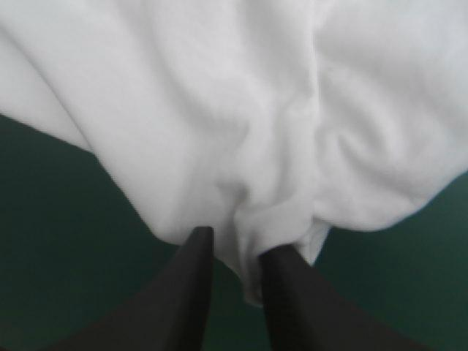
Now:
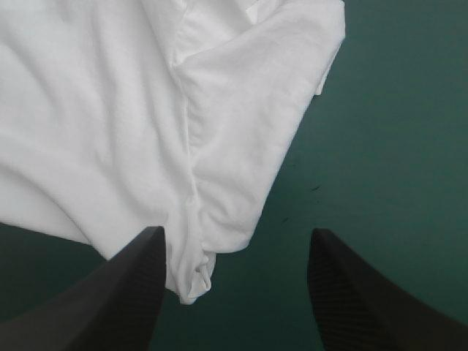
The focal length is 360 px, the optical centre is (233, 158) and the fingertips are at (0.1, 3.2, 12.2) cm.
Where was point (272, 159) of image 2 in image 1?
out of view
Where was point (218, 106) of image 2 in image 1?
out of view
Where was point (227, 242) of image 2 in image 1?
[367, 210]
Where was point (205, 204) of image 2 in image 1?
[334, 119]
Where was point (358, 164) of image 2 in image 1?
out of view
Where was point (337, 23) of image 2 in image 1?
out of view
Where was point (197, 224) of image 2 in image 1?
[312, 158]
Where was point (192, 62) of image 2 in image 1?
out of view
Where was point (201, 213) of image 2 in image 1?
[323, 138]
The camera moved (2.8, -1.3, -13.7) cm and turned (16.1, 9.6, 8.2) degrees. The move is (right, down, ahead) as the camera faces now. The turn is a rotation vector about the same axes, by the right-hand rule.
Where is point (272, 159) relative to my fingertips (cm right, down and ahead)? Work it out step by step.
In image 1: out of view, so can't triangulate
Depth by eye ≈ 23.8 cm
Right of the camera = (x - centre x) · depth / focal length = (272 - 233) · 23.8 / 360 = 2.6 cm
Down from the camera = (y - centre y) · depth / focal length = (159 - 158) · 23.8 / 360 = 0.1 cm
From the fingertips = (right, down, depth) - fingertips = (2.6, 0.1, 23.8) - (0.1, 3.2, 12.2) = (2.5, -3.1, 11.6) cm
Between the fingers? no
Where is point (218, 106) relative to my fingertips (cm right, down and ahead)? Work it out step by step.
In image 1: out of view, so can't triangulate
Depth by eye ≈ 25.2 cm
Right of the camera = (x - centre x) · depth / focal length = (218 - 233) · 25.2 / 360 = -1.1 cm
Down from the camera = (y - centre y) · depth / focal length = (106 - 158) · 25.2 / 360 = -3.6 cm
From the fingertips = (right, down, depth) - fingertips = (-1.1, -3.6, 25.2) - (0.1, 3.2, 12.2) = (-1.2, -6.8, 13.0) cm
Between the fingers? no
